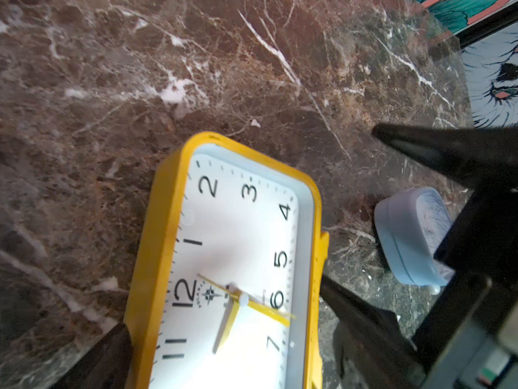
How big is the sideways gap from the hand to the alarm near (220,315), and which way (centimeters)?
=> 0.5 centimeters to the left
how far ahead of the gripper tips is the alarm along its axis
In centimeters, please.
=> About 2.1 centimeters
